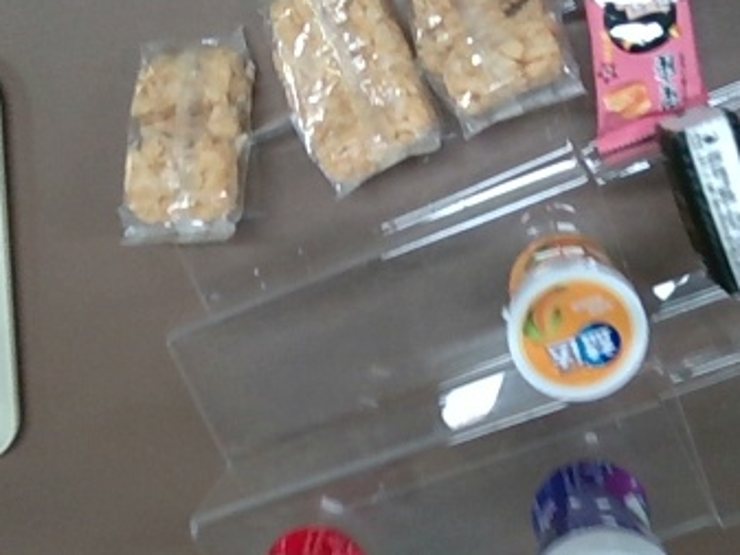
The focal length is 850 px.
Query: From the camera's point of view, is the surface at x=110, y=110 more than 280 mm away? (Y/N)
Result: Y
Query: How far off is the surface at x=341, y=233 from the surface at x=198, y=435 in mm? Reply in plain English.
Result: The distance is about 165 mm.
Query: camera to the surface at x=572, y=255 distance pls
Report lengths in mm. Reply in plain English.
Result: It's roughly 351 mm from the lens.
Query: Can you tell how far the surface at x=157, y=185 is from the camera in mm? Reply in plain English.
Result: Looks like 465 mm.
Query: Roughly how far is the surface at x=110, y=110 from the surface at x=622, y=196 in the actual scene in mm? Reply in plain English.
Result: Around 303 mm, point to point.
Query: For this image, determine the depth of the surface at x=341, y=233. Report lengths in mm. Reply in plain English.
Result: It's roughly 506 mm from the lens.
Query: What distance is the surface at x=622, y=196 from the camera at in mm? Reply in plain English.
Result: Maybe 472 mm.
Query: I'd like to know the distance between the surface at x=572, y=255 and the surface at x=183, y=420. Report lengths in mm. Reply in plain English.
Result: Around 303 mm, point to point.
